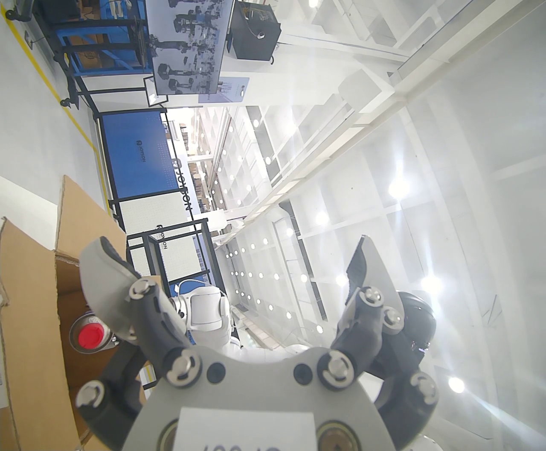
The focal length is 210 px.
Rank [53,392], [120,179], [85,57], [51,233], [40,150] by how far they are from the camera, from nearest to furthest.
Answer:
[53,392] < [51,233] < [40,150] < [85,57] < [120,179]

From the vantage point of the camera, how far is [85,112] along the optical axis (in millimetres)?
2707

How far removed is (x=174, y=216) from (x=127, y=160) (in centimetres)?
114.0

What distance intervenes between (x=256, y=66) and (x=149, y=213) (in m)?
2.632

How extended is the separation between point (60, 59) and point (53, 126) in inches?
29.48

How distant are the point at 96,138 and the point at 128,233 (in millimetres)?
1553

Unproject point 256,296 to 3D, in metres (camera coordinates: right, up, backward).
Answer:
(-0.142, -2.161, -6.569)

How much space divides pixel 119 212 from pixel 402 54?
4.688 meters

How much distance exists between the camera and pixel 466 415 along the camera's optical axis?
2552 millimetres

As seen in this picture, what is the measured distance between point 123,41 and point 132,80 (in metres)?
0.911

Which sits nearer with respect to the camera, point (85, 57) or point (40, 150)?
point (40, 150)

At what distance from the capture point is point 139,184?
315.8 cm

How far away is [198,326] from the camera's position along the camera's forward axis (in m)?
0.485

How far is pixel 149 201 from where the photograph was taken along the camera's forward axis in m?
3.202

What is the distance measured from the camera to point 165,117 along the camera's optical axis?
3452mm

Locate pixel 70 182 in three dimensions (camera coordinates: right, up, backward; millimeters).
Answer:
(-287, 70, -292)

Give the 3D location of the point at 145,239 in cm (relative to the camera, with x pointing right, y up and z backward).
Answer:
(-63.2, -5.7, -110.2)

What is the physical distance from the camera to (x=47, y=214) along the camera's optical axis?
497mm

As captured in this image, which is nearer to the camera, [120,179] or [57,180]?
[57,180]

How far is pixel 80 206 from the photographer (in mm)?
316

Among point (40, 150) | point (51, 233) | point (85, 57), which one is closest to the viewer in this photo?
point (51, 233)

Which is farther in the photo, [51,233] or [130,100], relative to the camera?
[130,100]
